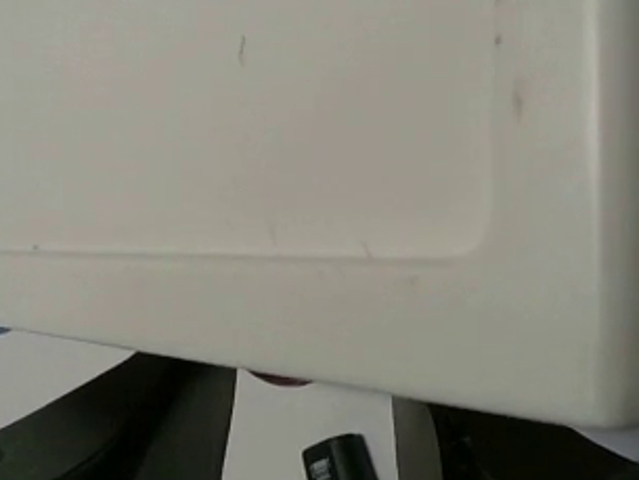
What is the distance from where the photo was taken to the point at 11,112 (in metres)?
0.111

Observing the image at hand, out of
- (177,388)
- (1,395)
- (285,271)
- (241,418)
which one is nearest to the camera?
(285,271)

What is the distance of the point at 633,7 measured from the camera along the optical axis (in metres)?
0.050

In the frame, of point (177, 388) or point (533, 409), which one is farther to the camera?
point (177, 388)

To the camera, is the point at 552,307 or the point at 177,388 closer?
the point at 552,307

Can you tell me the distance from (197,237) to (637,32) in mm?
46

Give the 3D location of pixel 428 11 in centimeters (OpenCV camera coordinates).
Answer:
(0.8, -1.7, 6.0)

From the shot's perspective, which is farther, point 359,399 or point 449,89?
point 359,399

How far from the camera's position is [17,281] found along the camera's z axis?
10.6cm

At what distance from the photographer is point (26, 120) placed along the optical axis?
108 mm

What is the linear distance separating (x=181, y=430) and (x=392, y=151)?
0.051 meters

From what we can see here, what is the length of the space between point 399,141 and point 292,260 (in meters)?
0.015

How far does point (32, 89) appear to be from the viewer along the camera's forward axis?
0.107m

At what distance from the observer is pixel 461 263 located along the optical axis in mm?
56

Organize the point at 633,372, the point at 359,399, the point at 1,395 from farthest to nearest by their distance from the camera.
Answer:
1. the point at 1,395
2. the point at 359,399
3. the point at 633,372

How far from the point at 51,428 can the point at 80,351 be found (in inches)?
13.56

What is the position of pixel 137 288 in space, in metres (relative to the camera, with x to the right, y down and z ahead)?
(-0.019, 0.005, 0.087)

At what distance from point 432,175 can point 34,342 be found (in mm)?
431

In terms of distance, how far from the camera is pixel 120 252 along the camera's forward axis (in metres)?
0.091

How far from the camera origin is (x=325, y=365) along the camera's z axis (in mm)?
66

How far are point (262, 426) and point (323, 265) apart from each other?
0.258 meters

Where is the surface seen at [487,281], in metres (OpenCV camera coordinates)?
(0.011, 0.003, 0.055)

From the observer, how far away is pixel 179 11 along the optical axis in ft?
0.277
